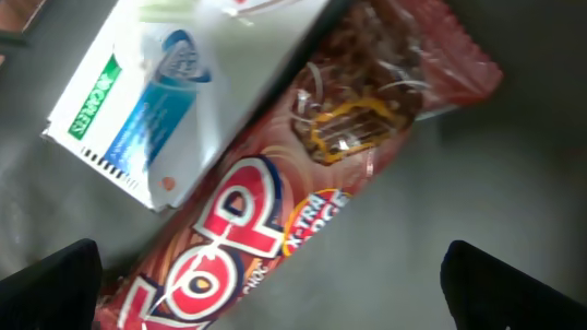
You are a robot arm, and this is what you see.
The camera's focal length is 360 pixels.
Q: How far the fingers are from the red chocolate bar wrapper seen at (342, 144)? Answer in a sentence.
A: Measured from the fingertips, the red chocolate bar wrapper seen at (342, 144) is 4.2cm away.
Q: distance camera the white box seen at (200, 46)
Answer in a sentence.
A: The photo places the white box seen at (200, 46) at a depth of 11.3cm.
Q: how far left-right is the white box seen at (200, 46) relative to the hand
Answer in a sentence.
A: Lining my fingers up with the white box seen at (200, 46) takes a sideways move of 2.1cm to the left.
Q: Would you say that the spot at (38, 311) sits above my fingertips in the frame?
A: No.
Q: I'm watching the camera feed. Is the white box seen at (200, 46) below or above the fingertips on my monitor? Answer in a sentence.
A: The white box seen at (200, 46) appears above the fingertips in the picture.
